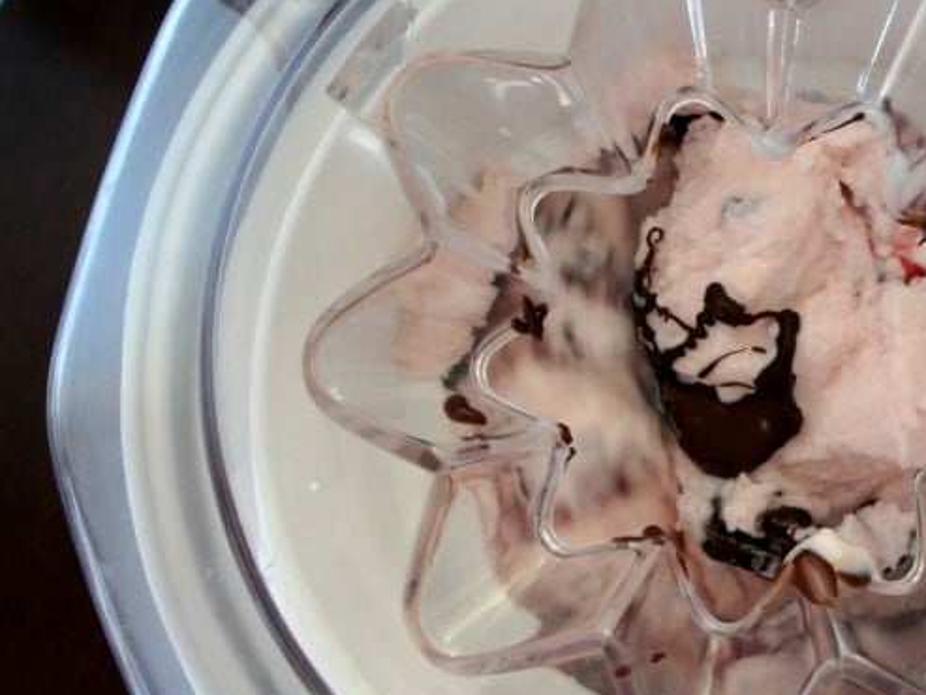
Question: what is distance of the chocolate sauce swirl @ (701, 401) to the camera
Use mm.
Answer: approximately 313 millimetres

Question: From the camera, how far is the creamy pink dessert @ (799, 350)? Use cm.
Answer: approximately 31.2 centimetres

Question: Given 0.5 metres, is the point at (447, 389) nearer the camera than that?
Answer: yes

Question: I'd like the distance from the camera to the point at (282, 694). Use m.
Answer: approximately 0.302 metres

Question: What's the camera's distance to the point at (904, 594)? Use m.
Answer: approximately 0.305 metres

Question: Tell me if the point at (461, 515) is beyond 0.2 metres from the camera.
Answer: yes

